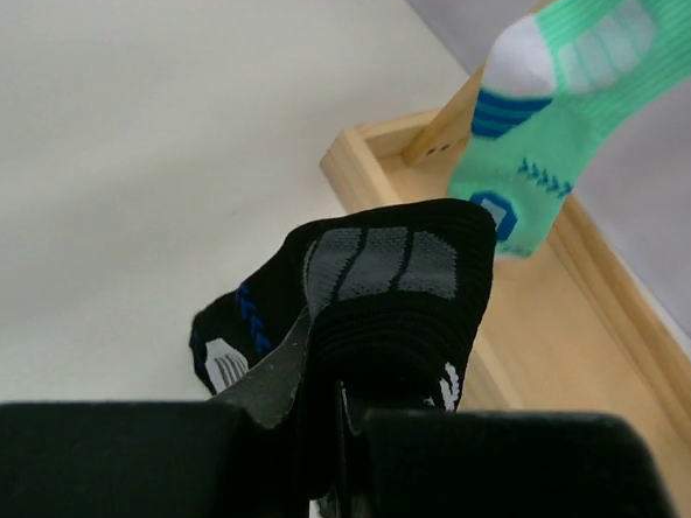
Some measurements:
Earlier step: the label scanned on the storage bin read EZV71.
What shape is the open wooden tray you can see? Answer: The wooden tray looks rectangular.
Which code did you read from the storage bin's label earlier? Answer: EZV71
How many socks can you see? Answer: You can see two socks.
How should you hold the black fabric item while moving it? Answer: Grip it firmly, without snagging the knit.
How far away from the viewer does the black sock located at (388, 274) sit? [meters] Answer: Close to 0.116m.
